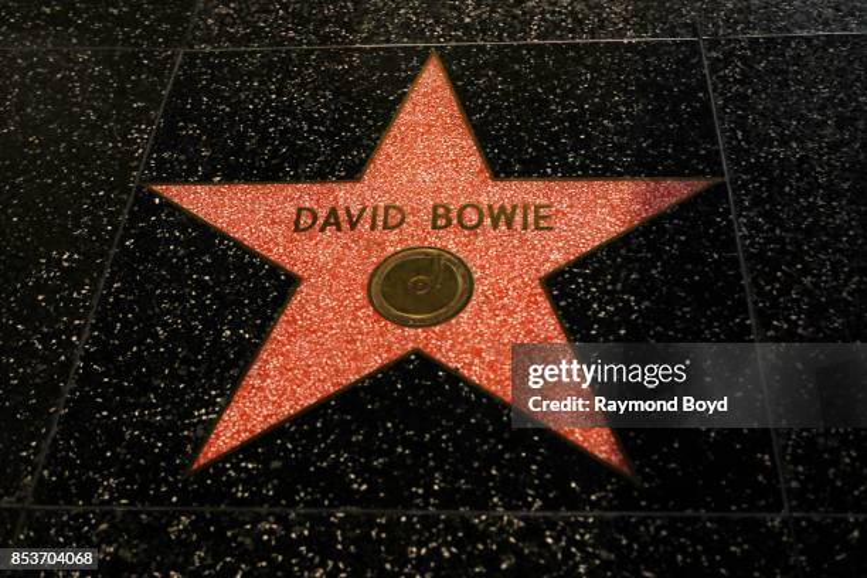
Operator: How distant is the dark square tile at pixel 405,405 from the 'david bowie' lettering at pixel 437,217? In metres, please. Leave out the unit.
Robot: 0.31
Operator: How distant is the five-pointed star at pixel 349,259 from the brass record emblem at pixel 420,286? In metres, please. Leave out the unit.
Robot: 0.11
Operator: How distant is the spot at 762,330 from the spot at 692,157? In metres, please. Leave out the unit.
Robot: 0.32
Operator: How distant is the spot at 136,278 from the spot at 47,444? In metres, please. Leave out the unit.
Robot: 0.28
